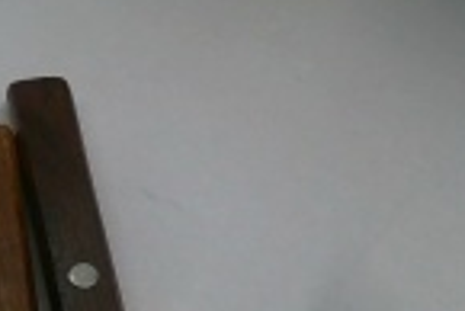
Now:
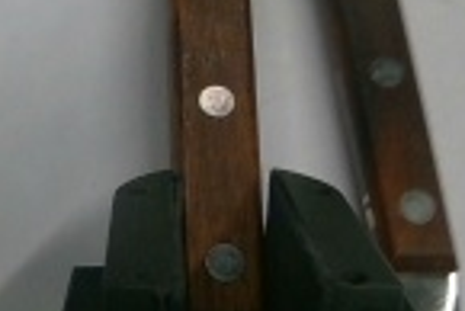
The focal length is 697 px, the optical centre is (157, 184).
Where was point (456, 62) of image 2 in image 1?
[162, 252]
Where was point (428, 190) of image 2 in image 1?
out of view
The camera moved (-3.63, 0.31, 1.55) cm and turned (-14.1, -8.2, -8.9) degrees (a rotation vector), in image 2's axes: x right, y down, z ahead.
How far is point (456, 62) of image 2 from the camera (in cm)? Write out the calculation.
Same point in image 1: (162, 252)
Lens distortion: small
Without the rotation = (162, 252) rotated by (14.1, 8.2, 8.9) degrees = (266, 88)
Shift in x = 266 − 456 = -190 px
Pixels from centre = 266 − 157 = 109 px
Depth = (focal length × move right − pixels from centre × move ahead) ÷ shift = (697 × (-3.63) − 109 × 1.55) ÷ (-190) = (-2530.11 − 168.95) ÷ (-190) = -2699.06 ÷ (-190) = 14.2 cm
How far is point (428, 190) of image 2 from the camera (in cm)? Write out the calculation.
Same point in image 1: out of view, so can't triangulate
Estimated depth ≈ 11.7 cm
